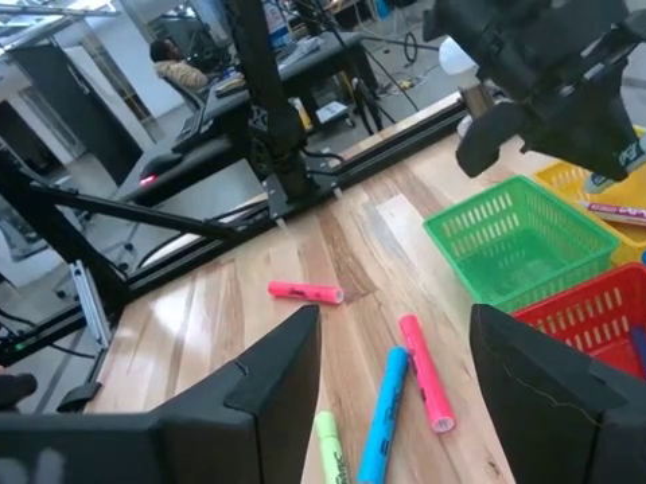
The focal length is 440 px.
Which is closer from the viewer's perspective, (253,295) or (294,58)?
(253,295)

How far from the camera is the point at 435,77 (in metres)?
3.439

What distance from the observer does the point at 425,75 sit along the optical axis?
11.589ft

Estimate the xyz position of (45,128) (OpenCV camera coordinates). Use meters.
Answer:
(-2.481, -1.019, 4.069)

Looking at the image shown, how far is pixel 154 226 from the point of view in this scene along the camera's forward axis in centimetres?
72.1

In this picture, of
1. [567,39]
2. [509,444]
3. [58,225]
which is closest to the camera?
[509,444]

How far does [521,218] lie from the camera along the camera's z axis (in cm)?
43.7

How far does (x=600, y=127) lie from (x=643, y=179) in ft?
0.442

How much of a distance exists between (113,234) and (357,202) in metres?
3.385

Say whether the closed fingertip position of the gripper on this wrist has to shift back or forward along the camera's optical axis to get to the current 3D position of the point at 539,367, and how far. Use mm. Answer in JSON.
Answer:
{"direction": "back", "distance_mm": 38}

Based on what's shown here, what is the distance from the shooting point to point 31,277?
358.3 centimetres

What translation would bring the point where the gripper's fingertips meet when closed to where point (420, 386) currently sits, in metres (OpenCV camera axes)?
(0.059, 0.096, 0.232)

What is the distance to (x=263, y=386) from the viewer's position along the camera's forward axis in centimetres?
6.6

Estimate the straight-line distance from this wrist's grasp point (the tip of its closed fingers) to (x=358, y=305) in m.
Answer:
0.375

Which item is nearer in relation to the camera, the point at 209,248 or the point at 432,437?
the point at 432,437

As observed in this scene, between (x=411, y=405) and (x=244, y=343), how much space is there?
24.0cm

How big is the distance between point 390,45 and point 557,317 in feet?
15.489

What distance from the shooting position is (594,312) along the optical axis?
297mm

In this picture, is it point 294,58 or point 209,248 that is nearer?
point 209,248

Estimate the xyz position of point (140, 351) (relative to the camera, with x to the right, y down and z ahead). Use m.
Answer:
(-0.252, 0.153, 0.623)

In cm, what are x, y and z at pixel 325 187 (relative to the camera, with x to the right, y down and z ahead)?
(0.5, -9.0, 72.4)

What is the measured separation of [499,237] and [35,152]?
4626 mm

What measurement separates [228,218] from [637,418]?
0.811 m

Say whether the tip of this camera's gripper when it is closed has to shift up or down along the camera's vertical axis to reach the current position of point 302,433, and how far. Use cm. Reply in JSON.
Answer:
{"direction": "down", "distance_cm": 1.8}

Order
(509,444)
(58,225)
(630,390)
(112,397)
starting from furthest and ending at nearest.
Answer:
(58,225)
(112,397)
(509,444)
(630,390)

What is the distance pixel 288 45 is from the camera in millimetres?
1403

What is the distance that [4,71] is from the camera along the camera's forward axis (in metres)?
3.918
